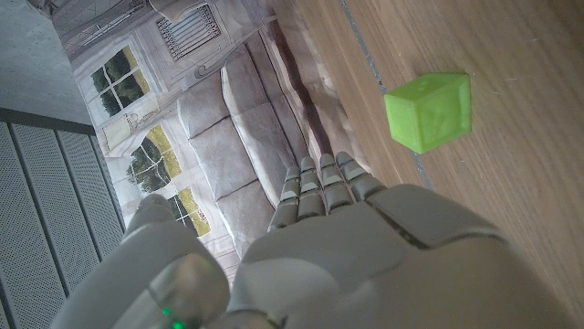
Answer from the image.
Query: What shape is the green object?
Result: The green object is shaped like a cube.
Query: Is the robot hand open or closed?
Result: The robot hand is open, with its fingers extended.
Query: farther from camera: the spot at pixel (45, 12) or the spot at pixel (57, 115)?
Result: Farther: the spot at pixel (57, 115)
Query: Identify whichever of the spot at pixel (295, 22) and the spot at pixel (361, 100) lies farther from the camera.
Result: The spot at pixel (295, 22) is the farther one.
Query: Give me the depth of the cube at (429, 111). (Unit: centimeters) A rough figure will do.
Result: The cube at (429, 111) sits about 20 cm away.
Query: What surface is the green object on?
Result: A wood-grain surface
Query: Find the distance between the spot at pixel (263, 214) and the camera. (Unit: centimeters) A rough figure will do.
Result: I'd say 59 cm.
